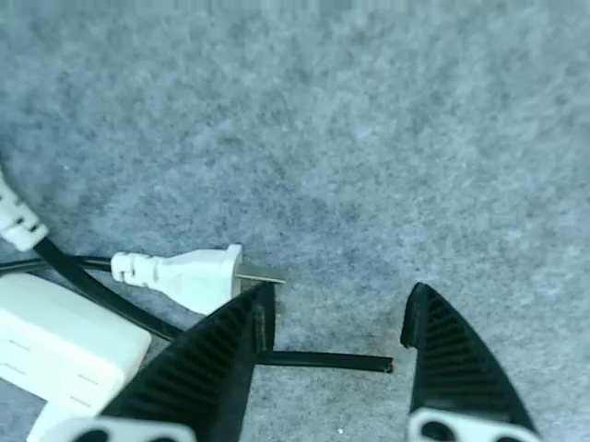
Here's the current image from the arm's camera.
<question>Estimate depth: the spot at (45, 216). In mm, please. A rough figure will do. Answer in JSON.</question>
<answer>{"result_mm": 136}</answer>
<question>Camera-to-spot at (193, 66) range? In mm, please. A rough figure will do. Answer in JSON.</question>
<answer>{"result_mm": 114}</answer>
<question>Checking: how far is the spot at (253, 194) from my camera right now? In mm, please. A rough figure will do. Answer in JSON.</question>
<answer>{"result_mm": 131}</answer>
